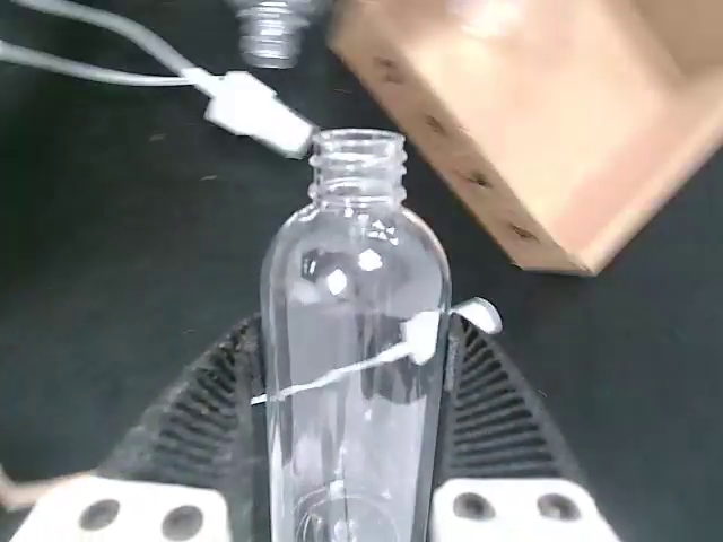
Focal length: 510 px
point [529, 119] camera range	264 mm.
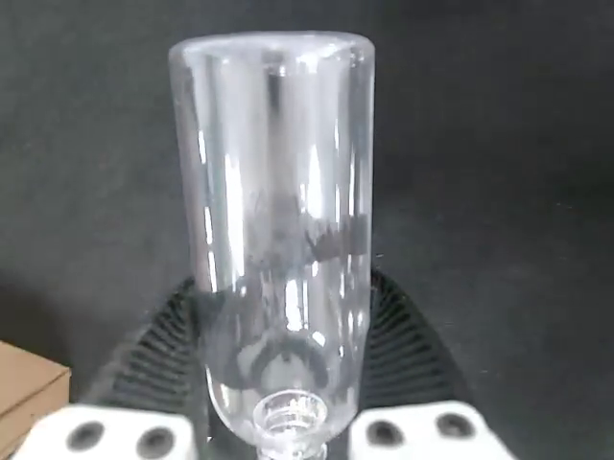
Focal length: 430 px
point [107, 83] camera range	168 mm.
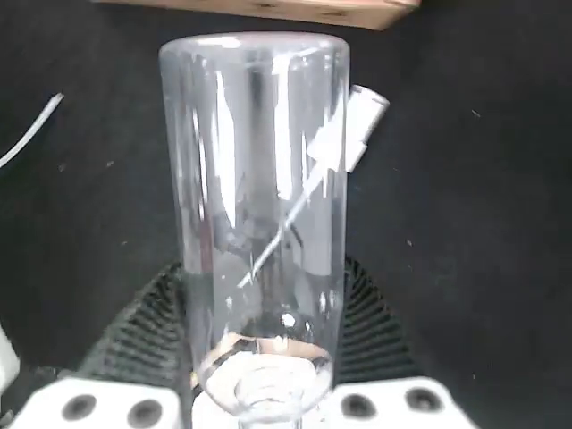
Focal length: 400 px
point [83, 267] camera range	252 mm.
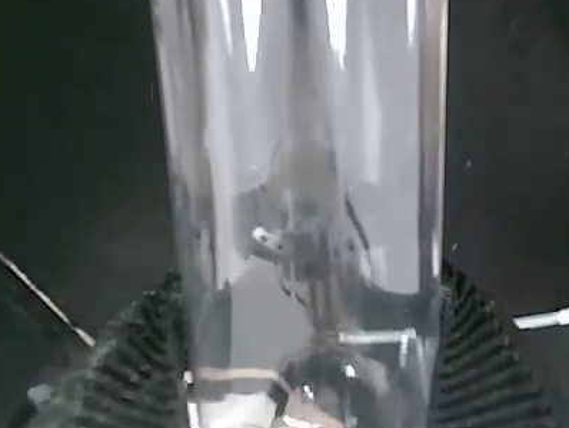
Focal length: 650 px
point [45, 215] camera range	239 mm.
